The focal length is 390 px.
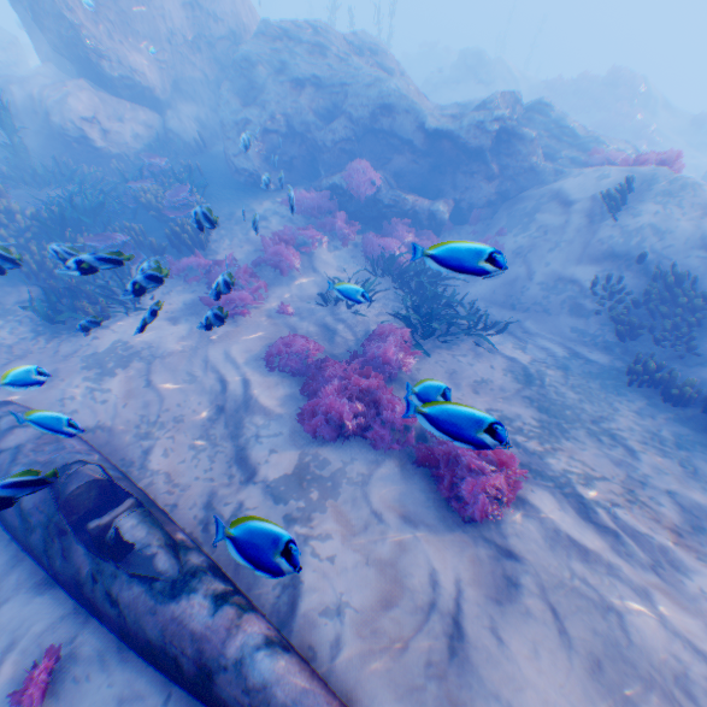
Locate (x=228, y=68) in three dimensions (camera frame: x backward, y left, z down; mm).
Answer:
(-16239, 5364, -12270)

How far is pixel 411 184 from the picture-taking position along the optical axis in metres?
13.3

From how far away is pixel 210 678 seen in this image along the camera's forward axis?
3.69 meters

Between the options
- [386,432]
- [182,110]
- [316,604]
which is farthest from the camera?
[182,110]

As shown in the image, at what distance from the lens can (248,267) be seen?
1043 cm

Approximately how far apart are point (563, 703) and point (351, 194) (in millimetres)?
12215

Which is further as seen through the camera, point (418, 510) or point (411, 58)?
point (411, 58)

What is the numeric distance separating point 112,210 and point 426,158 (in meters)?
10.2

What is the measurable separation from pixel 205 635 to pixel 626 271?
441 inches

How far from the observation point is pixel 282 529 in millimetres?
2358

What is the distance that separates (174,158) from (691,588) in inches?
683

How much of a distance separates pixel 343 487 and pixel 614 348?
24.7ft

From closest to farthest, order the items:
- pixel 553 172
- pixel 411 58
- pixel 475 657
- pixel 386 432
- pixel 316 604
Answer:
pixel 475 657, pixel 316 604, pixel 386 432, pixel 553 172, pixel 411 58

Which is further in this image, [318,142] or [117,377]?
[318,142]

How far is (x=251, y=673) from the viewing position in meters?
3.54

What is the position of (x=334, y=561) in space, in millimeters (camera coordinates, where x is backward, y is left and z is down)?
(-4837, 231, 2556)

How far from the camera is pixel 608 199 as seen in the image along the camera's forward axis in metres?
9.87

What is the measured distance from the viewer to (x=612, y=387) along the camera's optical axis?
8.08 metres

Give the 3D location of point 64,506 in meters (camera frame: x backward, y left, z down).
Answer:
(-5.13, 3.73, 1.97)

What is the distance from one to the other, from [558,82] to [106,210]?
3129 centimetres

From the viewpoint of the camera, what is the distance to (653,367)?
8026mm

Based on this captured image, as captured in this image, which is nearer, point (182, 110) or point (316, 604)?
point (316, 604)

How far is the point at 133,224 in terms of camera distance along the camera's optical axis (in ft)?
36.3
